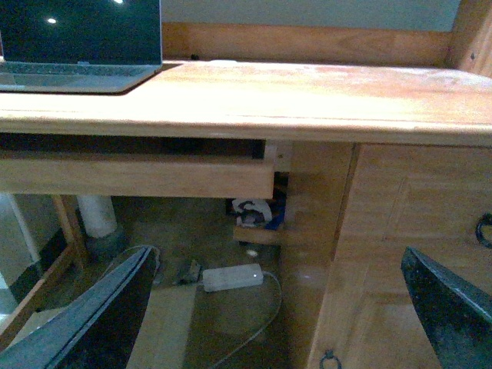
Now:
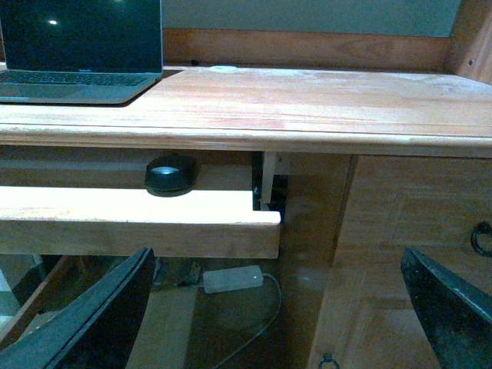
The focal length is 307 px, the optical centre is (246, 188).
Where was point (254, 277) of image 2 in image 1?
[254, 275]
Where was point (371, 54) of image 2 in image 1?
[372, 50]
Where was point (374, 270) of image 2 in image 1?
[377, 263]
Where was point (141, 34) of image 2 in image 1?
[141, 26]
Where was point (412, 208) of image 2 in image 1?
[415, 199]
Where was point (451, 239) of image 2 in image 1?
[455, 231]
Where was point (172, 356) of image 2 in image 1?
[171, 355]
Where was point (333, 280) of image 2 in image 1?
[334, 275]
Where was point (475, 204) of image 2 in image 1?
[480, 195]
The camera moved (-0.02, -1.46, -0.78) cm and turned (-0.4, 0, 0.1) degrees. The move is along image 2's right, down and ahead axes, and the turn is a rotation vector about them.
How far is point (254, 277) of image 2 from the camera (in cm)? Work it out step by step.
Same point in image 1: (254, 275)
Lens distortion: small
Without the rotation = (254, 275) rotated by (0.4, 0, -0.1) degrees = (254, 273)
Disparity in y = 273 − 277 = -4 px, too small to triangulate
Estimated depth ≈ 107.1 cm
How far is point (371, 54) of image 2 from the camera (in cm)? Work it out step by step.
Same point in image 1: (372, 50)
Lens distortion: small
Without the rotation = (372, 50) rotated by (0.4, 0, -0.1) degrees = (372, 47)
Disparity in y = 47 − 54 = -7 px, too small to triangulate
Estimated depth ≈ 75.8 cm
